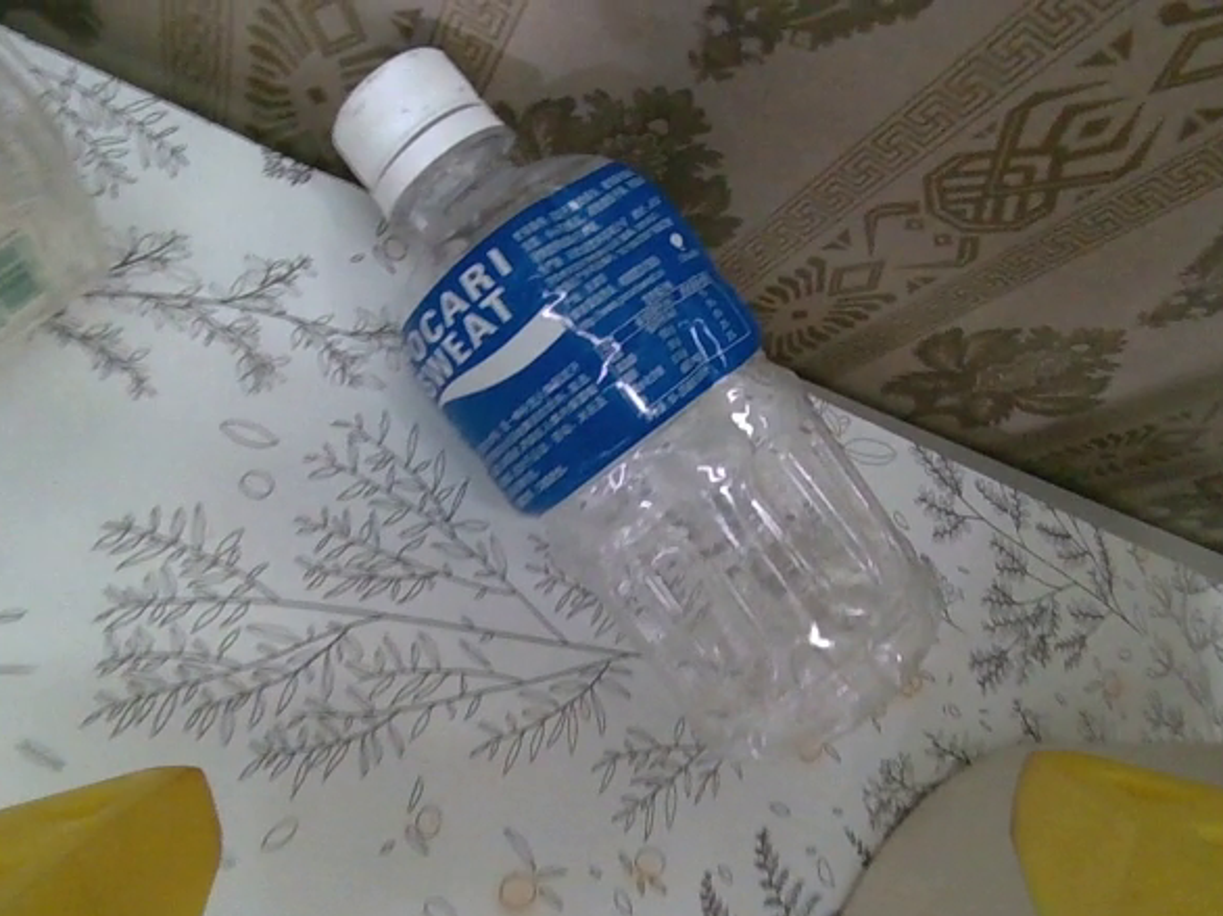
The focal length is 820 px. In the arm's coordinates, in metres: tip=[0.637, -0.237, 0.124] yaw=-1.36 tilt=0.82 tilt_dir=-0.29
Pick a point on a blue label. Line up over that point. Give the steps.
Blue label: at (583, 324)
Going straight down, the gripper lands at: (405, 758)
Gap right in the picture: about 0.014 m
Gap up in the picture: about 0.078 m
Picture right, in the arm's axes = (cos(yaw), sin(yaw)) = (cos(-1.36), sin(-1.36)) = (0.209, -0.978)
Picture up, in the arm's axes = (-sin(yaw), cos(yaw)) = (0.978, 0.209)
Move = gap right * picture right + gap up * picture up = 0.014 * (0.209, -0.978) + 0.078 * (0.978, 0.209) = (0.079, 0.003) m
New position = tip + move = (0.637, -0.237) + (0.079, 0.003) = (0.716, -0.234) m
Length of the move = sqrt(0.079^2 + 0.003^2) = 0.079 m
Lined up to begin with (within 0.02 m)? 0.079 >= 0.02, so no
